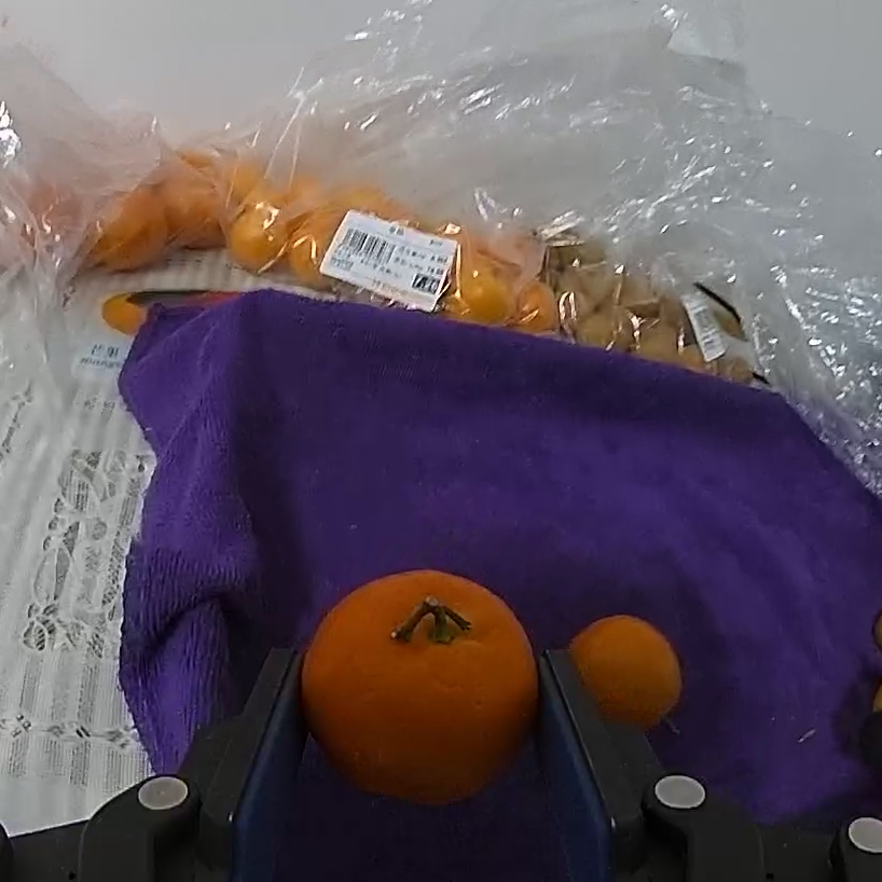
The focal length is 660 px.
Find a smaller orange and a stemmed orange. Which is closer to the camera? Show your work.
Smaller orange: at (624, 673), depth: about 15.9 cm
Stemmed orange: at (419, 721), depth: about 9.9 cm
Comparison: 9.9 < 15.9
Answer: stemmed orange
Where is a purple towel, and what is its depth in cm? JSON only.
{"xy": [484, 484], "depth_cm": 23.1}
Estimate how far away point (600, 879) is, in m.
0.070
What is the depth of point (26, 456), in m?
0.185
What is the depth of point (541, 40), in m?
0.295
